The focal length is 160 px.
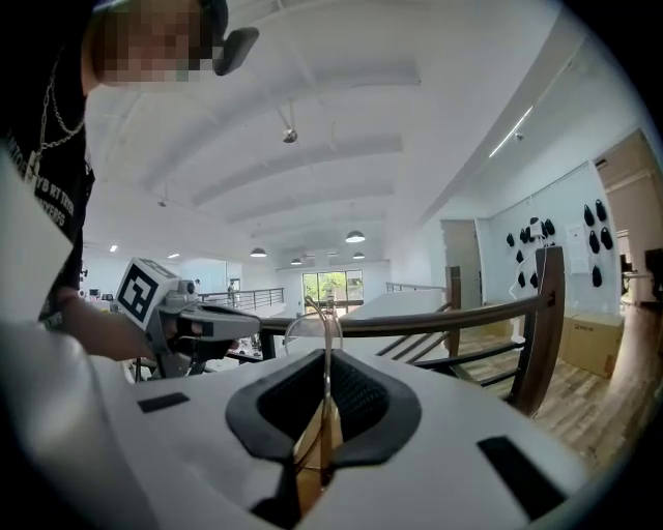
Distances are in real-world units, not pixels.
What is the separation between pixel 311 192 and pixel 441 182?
3100 millimetres

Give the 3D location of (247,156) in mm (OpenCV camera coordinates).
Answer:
(-1691, -2234, 2468)

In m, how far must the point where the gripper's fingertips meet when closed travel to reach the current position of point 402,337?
2.180

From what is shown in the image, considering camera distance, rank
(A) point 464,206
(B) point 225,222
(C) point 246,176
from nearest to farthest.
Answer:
(A) point 464,206 < (C) point 246,176 < (B) point 225,222

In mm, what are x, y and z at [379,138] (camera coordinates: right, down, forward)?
(864, -2422, 2313)

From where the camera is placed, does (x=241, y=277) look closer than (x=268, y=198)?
No

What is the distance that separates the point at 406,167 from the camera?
8.128ft

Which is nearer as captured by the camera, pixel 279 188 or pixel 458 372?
pixel 458 372

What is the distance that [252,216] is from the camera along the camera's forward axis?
454.1 cm

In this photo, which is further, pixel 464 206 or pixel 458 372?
pixel 464 206

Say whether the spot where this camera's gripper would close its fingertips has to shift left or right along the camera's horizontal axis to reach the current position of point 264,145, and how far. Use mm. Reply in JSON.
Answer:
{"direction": "left", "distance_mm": 1241}

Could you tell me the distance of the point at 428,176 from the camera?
5.839 ft

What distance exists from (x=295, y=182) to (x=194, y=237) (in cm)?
375.7

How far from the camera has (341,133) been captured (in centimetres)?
221.6

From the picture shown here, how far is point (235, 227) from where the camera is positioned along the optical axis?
16.388ft

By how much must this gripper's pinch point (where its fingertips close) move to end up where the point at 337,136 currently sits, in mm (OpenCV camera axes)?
(88, -2431, 2177)

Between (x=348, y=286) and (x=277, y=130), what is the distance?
17.431 ft

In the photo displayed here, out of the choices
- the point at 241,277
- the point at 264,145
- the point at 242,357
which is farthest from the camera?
the point at 241,277

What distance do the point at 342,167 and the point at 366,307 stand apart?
9.468 feet

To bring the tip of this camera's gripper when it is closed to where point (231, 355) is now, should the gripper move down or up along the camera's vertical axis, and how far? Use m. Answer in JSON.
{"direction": "down", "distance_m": 0.448}

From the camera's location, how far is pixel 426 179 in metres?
1.853

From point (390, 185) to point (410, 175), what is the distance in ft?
4.216

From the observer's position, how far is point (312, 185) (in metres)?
3.539

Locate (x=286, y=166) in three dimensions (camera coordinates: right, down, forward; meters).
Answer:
(-0.981, -2.200, 2.894)

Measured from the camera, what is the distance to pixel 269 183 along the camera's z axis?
10.818ft

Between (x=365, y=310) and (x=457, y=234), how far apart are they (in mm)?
2649

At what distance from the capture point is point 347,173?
10.496 feet
